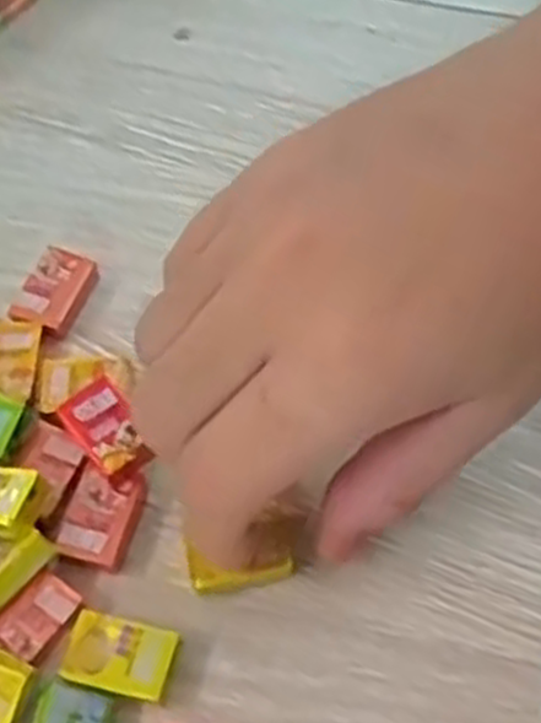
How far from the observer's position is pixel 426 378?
188 mm

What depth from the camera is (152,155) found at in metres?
0.32

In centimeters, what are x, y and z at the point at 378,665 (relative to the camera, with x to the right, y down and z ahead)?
(2.6, 7.4, 23.4)

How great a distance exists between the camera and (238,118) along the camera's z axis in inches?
12.89

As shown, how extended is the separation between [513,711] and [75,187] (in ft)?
0.67

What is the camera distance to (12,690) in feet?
0.73

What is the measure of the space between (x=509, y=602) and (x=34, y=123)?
0.22 metres

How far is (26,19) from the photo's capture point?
360 mm

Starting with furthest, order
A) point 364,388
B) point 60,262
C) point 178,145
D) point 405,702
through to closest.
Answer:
1. point 178,145
2. point 60,262
3. point 405,702
4. point 364,388

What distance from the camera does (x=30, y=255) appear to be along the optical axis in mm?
300

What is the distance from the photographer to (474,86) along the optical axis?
0.20 metres

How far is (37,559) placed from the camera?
238 mm

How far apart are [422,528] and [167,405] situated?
81mm

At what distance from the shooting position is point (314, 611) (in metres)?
0.24

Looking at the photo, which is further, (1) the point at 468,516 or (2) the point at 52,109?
(2) the point at 52,109

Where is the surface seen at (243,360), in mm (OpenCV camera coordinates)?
(-6, 0, 200)

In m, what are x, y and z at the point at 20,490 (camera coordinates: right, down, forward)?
(-0.062, 0.032, 0.239)

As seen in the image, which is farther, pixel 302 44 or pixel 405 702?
pixel 302 44

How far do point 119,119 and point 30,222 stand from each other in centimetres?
5.1

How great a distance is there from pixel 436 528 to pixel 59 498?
99 mm

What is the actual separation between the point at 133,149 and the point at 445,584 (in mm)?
176

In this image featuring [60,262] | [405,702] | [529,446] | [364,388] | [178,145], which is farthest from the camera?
[178,145]

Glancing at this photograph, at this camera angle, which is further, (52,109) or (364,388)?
(52,109)
